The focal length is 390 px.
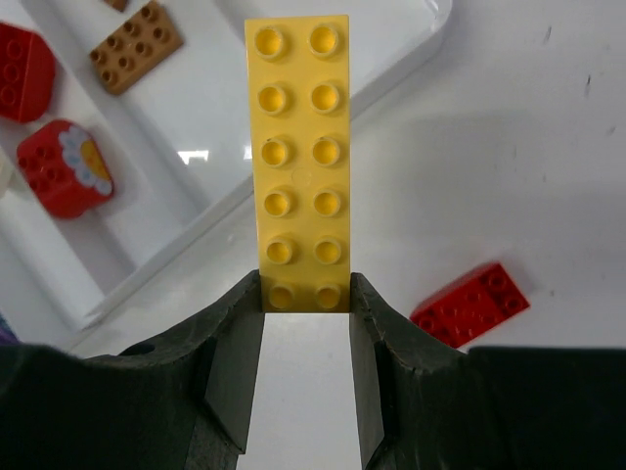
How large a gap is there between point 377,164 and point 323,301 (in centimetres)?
13.8

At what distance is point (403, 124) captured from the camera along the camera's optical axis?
23.9 cm

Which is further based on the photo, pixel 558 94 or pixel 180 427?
pixel 558 94

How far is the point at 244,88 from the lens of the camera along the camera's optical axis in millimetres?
254

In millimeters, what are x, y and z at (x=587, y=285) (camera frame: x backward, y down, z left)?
(-228, 31, -160)

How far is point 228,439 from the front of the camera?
0.296ft

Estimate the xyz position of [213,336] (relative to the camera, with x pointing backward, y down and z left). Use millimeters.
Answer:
(-84, 22, 23)

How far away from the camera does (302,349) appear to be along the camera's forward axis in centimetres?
27.5

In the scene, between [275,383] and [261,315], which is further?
[275,383]

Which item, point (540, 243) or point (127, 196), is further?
point (127, 196)

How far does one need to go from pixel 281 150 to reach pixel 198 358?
0.229 ft

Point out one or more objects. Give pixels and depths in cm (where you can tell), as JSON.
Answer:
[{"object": "loose red brick", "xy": [469, 304], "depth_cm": 22.6}, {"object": "table", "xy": [548, 147], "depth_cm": 22.3}, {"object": "white tray", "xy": [381, 64]}, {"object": "long yellow brick", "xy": [298, 147], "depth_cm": 11.9}]

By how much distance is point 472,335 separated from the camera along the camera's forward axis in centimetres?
22.8

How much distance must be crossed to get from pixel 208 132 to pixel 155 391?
0.237 metres

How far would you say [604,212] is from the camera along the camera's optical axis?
0.726 feet

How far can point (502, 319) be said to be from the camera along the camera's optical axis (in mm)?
225

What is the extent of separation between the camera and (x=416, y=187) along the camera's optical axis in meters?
0.242

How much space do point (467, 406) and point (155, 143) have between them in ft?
0.931
